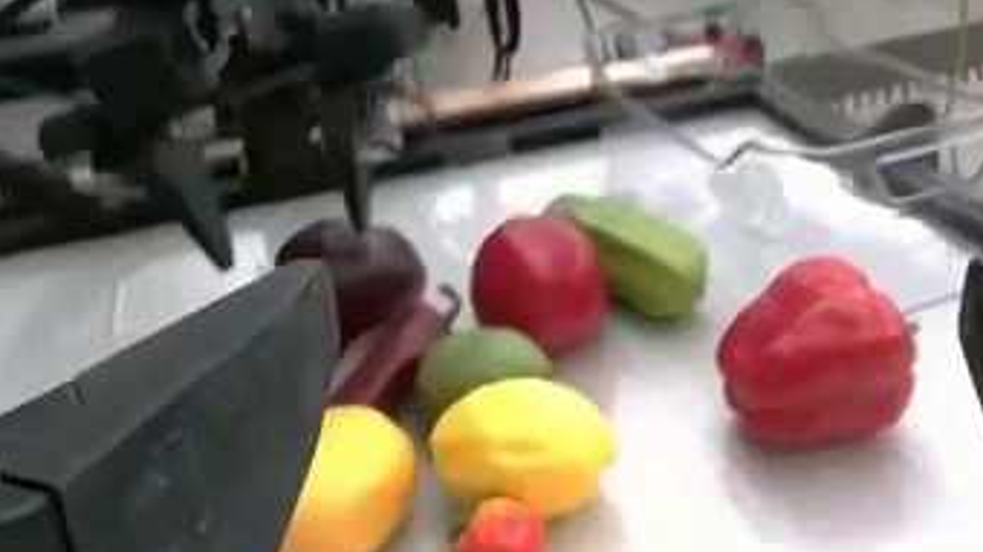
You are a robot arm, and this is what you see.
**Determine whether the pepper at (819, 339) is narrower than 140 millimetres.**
yes

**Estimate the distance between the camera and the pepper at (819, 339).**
About 372 millimetres.

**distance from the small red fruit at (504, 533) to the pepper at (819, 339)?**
roughly 142 millimetres

